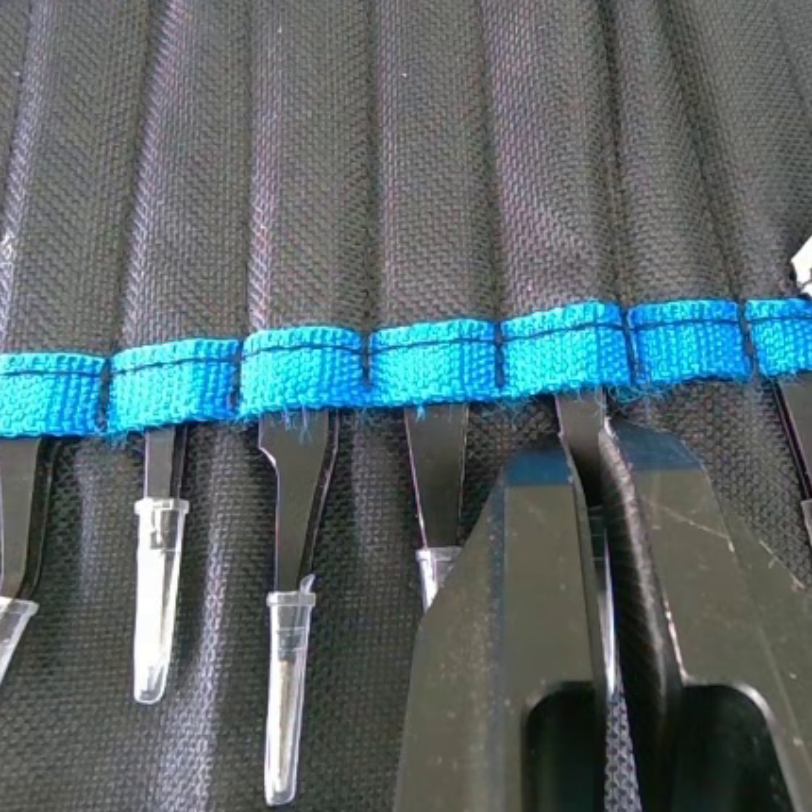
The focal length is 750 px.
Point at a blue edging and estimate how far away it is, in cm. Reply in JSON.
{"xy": [586, 344], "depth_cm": 10.5}
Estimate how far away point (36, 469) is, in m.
0.102
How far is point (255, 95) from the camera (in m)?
0.123
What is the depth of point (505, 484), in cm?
7.8
